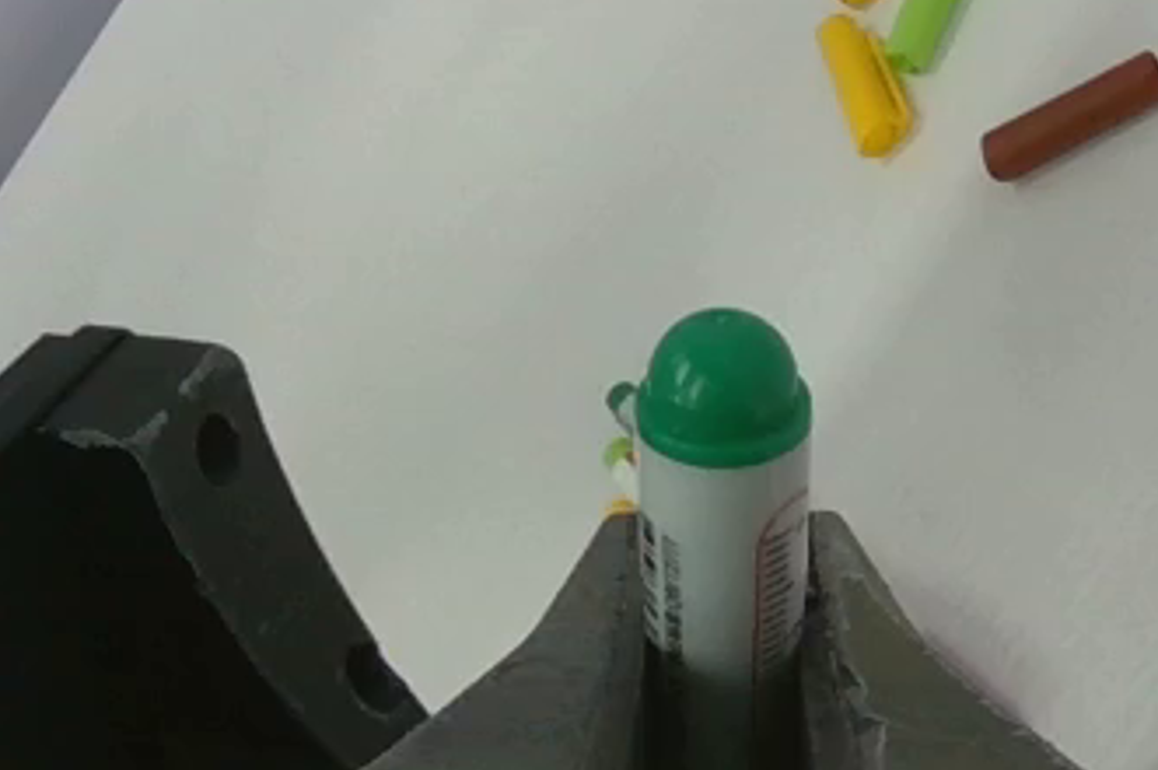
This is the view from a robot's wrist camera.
How much is the width of the dark green cap near x=725, y=404, in meters? Return JSON. -> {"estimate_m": 0.012}
